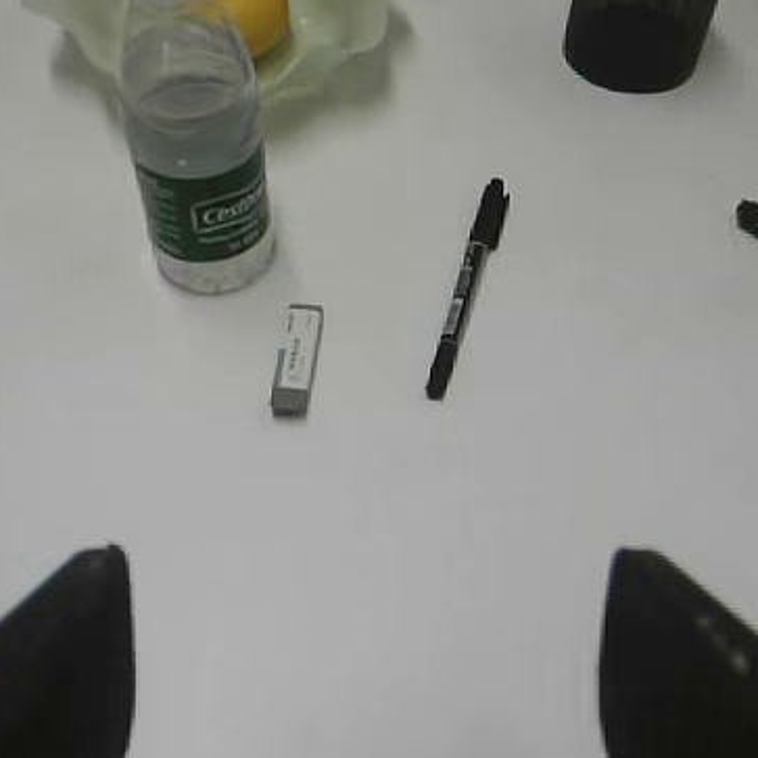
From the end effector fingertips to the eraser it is 13.2 inches.
